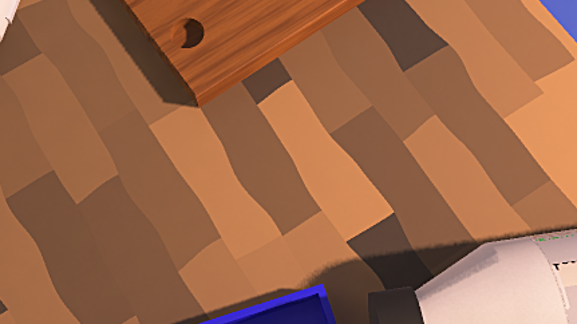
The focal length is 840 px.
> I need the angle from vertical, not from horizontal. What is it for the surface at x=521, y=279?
approx. 71 deg
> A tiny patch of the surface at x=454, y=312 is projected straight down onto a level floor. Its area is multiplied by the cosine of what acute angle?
approx. 26 deg
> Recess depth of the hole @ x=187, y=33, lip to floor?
approx. 0.2 inches
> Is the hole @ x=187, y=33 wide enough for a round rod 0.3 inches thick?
yes
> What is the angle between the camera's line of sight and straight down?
approx. 21 deg
